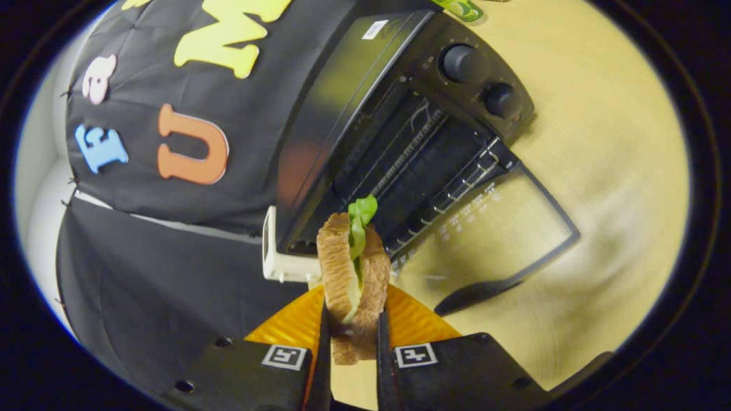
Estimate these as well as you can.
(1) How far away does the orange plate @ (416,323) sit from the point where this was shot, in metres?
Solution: 0.088 m
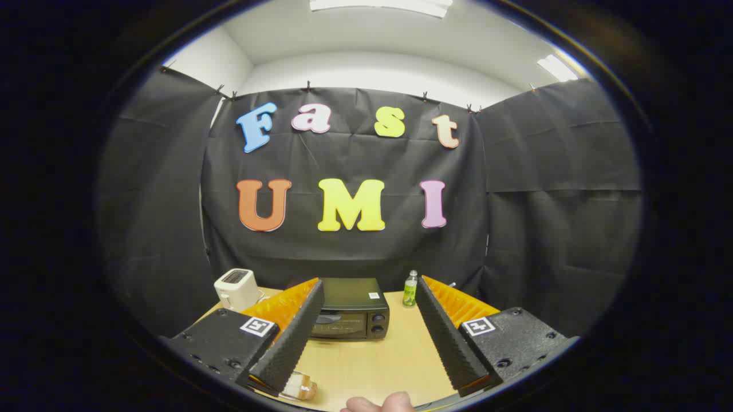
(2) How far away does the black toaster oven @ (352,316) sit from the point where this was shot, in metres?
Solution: 0.424 m
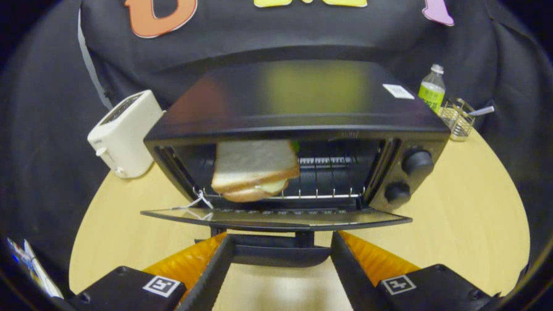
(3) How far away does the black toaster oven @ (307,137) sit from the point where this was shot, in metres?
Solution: 0.158 m
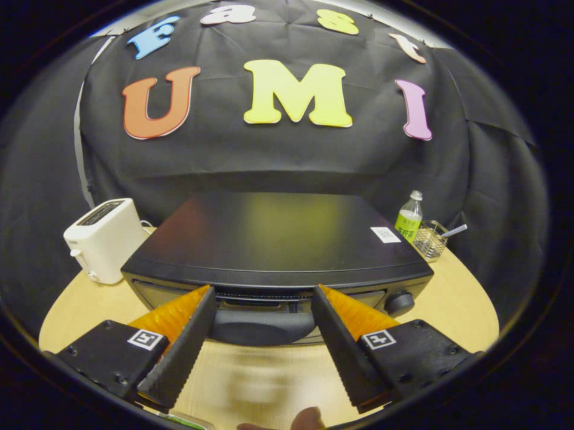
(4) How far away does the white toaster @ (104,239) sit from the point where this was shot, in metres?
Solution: 0.255 m
